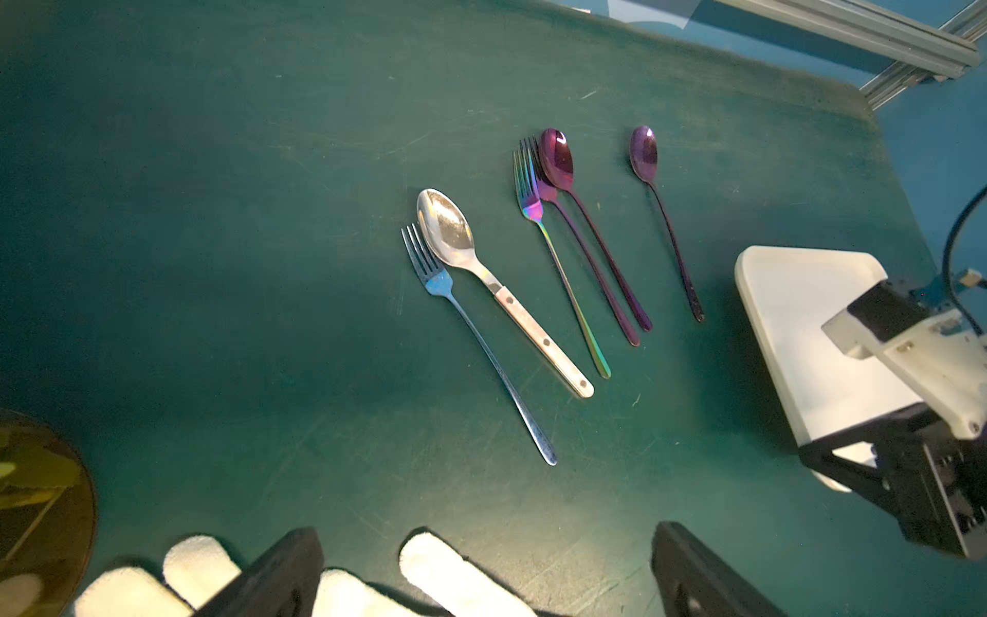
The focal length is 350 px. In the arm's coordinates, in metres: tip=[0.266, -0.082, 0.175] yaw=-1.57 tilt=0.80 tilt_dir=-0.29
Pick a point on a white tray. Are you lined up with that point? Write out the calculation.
White tray: pixel (791, 322)
Where the gripper would land if lowered straight down: (422, 470)
Error right in the image ≈ 0.323 m
Error up in the image ≈ 0.116 m
Image right, in the arm's axes = (cos(yaw), sin(yaw)) = (cos(-1.57), sin(-1.57)) = (0.001, -1.000)
Image up, in the arm's axes = (-sin(yaw), cos(yaw)) = (1.000, 0.001)
Move = error right × image right + error up × image up = 0.323 × (0.001, -1.000) + 0.116 × (1.000, 0.001) = (0.116, -0.323) m
Target = tip + move = (0.266, -0.082) + (0.116, -0.323) = (0.382, -0.405) m
Length of the move = √(0.116² + (-0.323)²) = 0.343 m
Lined up (within 0.02 m)? 0.343 ≥ 0.02, so no
